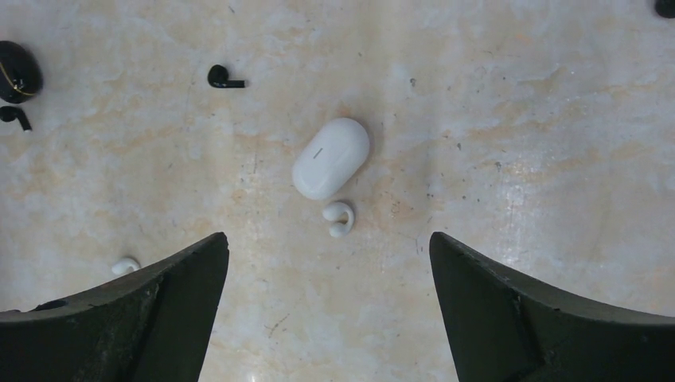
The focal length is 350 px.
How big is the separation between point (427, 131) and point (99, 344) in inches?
8.92

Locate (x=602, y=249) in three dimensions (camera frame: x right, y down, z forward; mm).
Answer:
(179, 38, 231)

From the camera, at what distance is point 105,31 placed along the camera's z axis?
1.009ft

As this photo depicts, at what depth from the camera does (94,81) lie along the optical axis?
0.32 metres

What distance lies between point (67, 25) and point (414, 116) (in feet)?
1.08

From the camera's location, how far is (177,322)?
0.10 metres

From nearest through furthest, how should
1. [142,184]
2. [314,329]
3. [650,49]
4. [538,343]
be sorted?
[538,343]
[650,49]
[314,329]
[142,184]

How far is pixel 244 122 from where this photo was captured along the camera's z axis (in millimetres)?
285

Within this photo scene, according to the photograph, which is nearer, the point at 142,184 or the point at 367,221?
the point at 367,221

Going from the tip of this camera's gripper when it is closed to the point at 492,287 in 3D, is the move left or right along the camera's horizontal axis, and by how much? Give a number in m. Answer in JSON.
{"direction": "right", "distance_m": 0.045}

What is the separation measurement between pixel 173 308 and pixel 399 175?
0.629ft

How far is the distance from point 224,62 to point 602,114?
0.28 meters

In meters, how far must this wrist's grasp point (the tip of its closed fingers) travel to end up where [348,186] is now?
0.12

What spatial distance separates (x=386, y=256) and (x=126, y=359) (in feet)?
0.69

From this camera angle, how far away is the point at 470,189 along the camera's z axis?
24.7 cm

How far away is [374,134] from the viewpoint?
0.26 metres

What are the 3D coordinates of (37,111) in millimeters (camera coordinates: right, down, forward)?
(-300, -82, 340)

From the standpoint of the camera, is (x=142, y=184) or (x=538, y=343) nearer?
(x=538, y=343)

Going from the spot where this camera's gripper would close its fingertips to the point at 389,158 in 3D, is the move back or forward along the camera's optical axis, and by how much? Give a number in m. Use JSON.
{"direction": "forward", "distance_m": 0.110}

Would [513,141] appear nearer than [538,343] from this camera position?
No

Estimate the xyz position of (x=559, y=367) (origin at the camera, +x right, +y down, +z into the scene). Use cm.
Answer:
(4.2, 3.3, 6.4)

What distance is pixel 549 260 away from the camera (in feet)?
0.79

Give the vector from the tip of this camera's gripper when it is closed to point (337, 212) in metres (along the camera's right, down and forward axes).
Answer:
(0.003, -0.006, 0.113)

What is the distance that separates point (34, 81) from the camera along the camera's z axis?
0.32 meters

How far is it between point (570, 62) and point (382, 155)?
13.6 cm

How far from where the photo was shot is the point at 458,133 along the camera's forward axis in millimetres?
244

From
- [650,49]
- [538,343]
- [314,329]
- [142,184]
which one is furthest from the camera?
[142,184]
